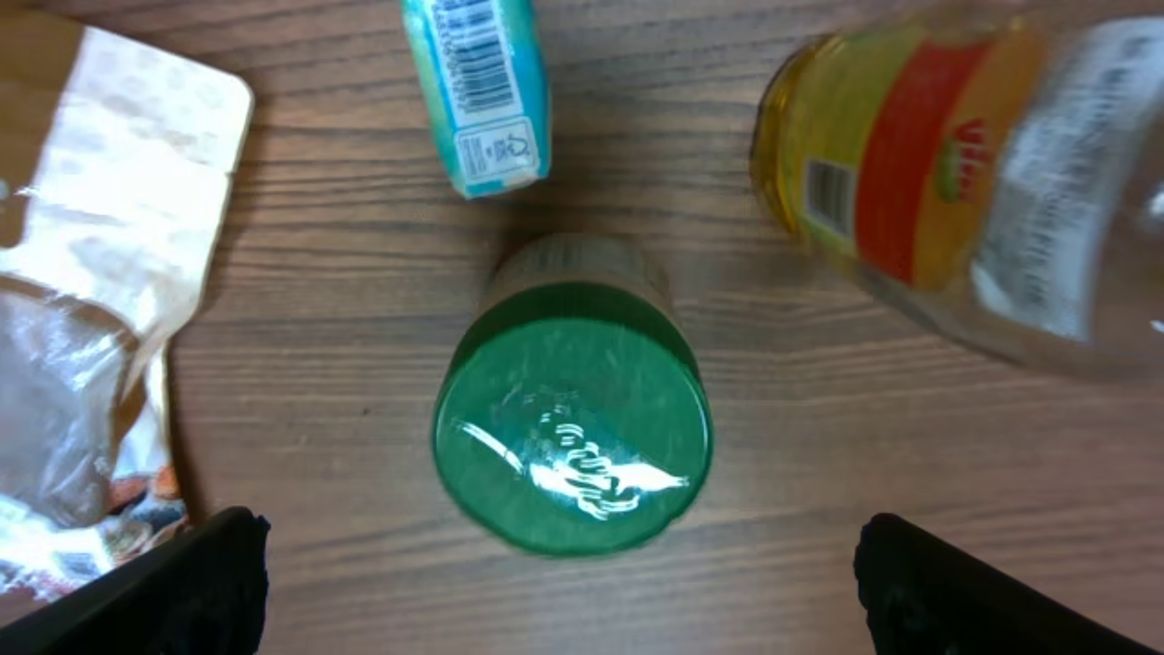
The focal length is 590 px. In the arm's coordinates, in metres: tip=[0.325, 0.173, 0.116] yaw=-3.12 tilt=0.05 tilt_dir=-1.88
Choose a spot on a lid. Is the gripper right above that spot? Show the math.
Lid: pixel (571, 426)
Where the gripper would land: (574, 420)
Offset right in the picture ~ 0.000 m
Offset up in the picture ~ -0.001 m
Picture right, in the arm's axes = (cos(yaw), sin(yaw)) = (cos(-3.12), sin(-3.12)) = (-1.000, -0.022)
Picture up, in the arm's axes = (-sin(yaw), cos(yaw)) = (0.022, -1.000)
Move = offset right * picture right + offset up * picture up = 0.000 * (-1.000, -0.022) + (-0.001) * (0.022, -1.000) = (0.000, 0.001) m
Goal = tip + move = (0.325, 0.173) + (0.000, 0.001) = (0.325, 0.174) m
Length of the move = sqrt(0.000**2 + 0.001**2) = 0.001 m
Lined up (within 0.02 m)? 0.001 < 0.02, so yes
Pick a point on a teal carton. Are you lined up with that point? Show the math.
Teal carton: pixel (470, 35)
Where the gripper would land: (574, 420)
Offset right in the picture ~ -0.024 m
Offset up in the picture ~ 0.080 m
Picture right, in the arm's axes = (cos(yaw), sin(yaw)) = (cos(-3.12), sin(-3.12)) = (-1.000, -0.022)
Picture up, in the arm's axes = (-sin(yaw), cos(yaw)) = (0.022, -1.000)
Move = offset right * picture right + offset up * picture up = -0.024 * (-1.000, -0.022) + 0.080 * (0.022, -1.000) = (0.026, -0.079) m
Goal = tip + move = (0.325, 0.173) + (0.026, -0.079) = (0.351, 0.094) m
Length of the move = sqrt(0.026**2 + (-0.079)**2) = 0.083 m
Lined up (within 0.02 m)? 0.083 >= 0.02, so no
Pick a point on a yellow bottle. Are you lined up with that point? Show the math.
Yellow bottle: pixel (959, 151)
Where the gripper would land: (574, 420)
Offset right in the picture ~ 0.059 m
Offset up in the picture ~ 0.059 m
Picture right, in the arm's axes = (cos(yaw), sin(yaw)) = (cos(-3.12), sin(-3.12)) = (-1.000, -0.022)
Picture up, in the arm's axes = (-sin(yaw), cos(yaw)) = (0.022, -1.000)
Move = offset right * picture right + offset up * picture up = 0.059 * (-1.000, -0.022) + 0.059 * (0.022, -1.000) = (-0.058, -0.060) m
Goal = tip + move = (0.325, 0.173) + (-0.058, -0.060) = (0.267, 0.113) m
Length of the move = sqrt((-0.058)**2 + (-0.060)**2) = 0.083 m
Lined up (within 0.02 m)? 0.083 >= 0.02, so no
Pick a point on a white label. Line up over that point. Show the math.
White label: pixel (1073, 153)
Where the gripper would land: (574, 420)
Offset right in the picture ~ 0.059 m
Offset up in the picture ~ 0.061 m
Picture right, in the arm's axes = (cos(yaw), sin(yaw)) = (cos(-3.12), sin(-3.12)) = (-1.000, -0.022)
Picture up, in the arm's axes = (-sin(yaw), cos(yaw)) = (0.022, -1.000)
Move = offset right * picture right + offset up * picture up = 0.059 * (-1.000, -0.022) + 0.061 * (0.022, -1.000) = (-0.058, -0.062) m
Goal = tip + move = (0.325, 0.173) + (-0.058, -0.062) = (0.267, 0.111) m
Length of the move = sqrt((-0.058)**2 + (-0.062)**2) = 0.085 m
Lined up before moving (within 0.02 m)? 0.085 >= 0.02, so no
